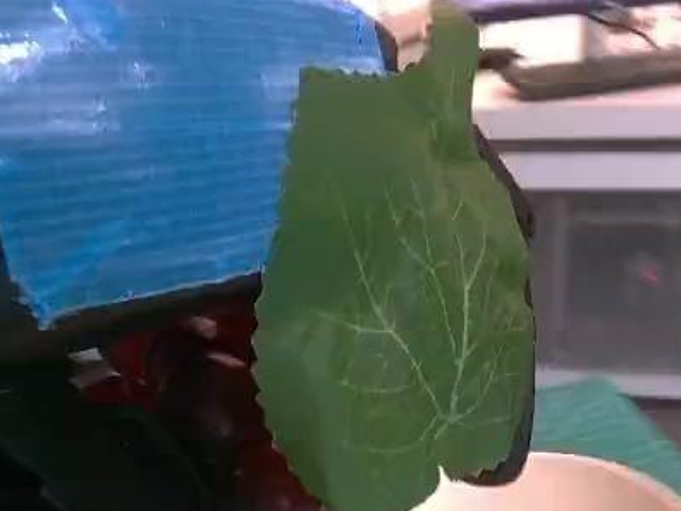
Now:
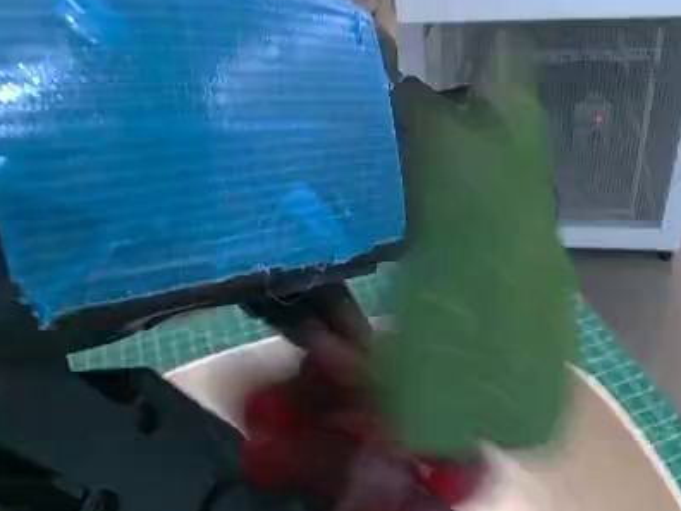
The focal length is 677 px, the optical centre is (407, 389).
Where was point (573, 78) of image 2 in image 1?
[624, 241]
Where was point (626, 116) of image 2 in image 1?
[676, 275]
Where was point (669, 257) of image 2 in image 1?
out of view
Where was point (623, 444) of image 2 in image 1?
out of view
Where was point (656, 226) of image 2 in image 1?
out of view
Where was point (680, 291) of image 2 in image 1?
out of view
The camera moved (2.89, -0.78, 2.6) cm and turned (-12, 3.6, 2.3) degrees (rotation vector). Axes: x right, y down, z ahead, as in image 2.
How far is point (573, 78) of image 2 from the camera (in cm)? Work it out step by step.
Same point in image 1: (624, 241)
Lens distortion: small
Without the rotation = (624, 241) rotated by (12, -3.6, -2.3) degrees = (582, 79)
Parallax in x = 582 - 573 = 9 px, too small to triangulate
Depth ≈ 147.7 cm
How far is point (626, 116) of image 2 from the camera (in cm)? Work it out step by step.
Same point in image 1: (676, 275)
Lens distortion: small
Without the rotation = (676, 275) rotated by (12, -3.6, -2.3) degrees = (635, 116)
Parallax in x = 635 - 626 = 9 px, too small to triangulate
Depth ≈ 151.6 cm
